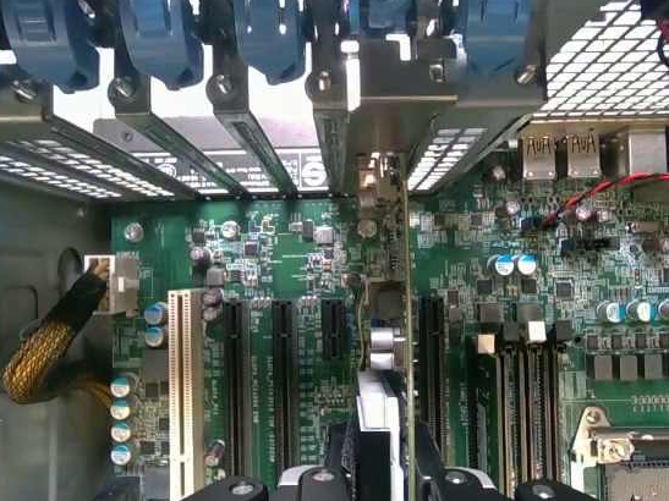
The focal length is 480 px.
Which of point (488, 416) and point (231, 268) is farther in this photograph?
point (231, 268)

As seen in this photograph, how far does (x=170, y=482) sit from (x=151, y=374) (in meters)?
0.044

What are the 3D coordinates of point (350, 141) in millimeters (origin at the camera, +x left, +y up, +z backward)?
(-4, 28, -123)

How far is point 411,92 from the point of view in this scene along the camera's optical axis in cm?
9.7

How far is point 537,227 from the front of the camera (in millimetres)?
191

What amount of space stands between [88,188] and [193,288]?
0.056m

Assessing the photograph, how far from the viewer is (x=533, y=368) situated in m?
0.198

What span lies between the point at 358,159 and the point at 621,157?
11.1cm

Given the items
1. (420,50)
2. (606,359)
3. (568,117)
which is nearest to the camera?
(420,50)

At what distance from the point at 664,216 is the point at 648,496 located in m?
0.118

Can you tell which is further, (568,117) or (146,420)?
(146,420)

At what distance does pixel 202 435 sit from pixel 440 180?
14.2 cm

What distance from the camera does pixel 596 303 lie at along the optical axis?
203 millimetres

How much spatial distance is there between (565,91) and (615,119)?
0.132 feet

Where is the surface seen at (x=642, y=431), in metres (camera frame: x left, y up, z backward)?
(-0.128, -0.076, -0.196)

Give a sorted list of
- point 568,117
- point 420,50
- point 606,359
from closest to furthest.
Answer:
point 420,50, point 568,117, point 606,359

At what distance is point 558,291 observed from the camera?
20.3 cm

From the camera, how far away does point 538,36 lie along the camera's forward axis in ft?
0.319

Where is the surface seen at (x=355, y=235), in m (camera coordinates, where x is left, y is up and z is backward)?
(-0.009, 0.007, -0.208)

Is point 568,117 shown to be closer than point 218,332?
Yes

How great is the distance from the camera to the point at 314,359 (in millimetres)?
205

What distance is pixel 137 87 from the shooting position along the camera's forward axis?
0.326 feet

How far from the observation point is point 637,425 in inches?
7.86
